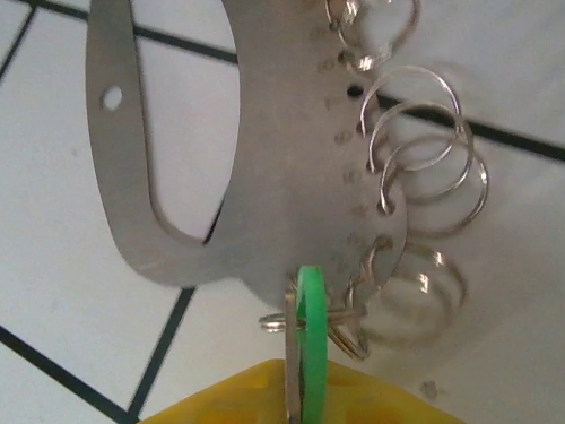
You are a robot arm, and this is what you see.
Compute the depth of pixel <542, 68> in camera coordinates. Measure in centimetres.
10.2 centimetres
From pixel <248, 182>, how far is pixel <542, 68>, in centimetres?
7.5 centimetres
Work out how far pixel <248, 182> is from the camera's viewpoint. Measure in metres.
0.118 metres
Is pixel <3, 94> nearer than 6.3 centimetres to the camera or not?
no
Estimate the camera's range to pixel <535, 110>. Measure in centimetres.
10.1 centimetres
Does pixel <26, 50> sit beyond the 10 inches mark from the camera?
no
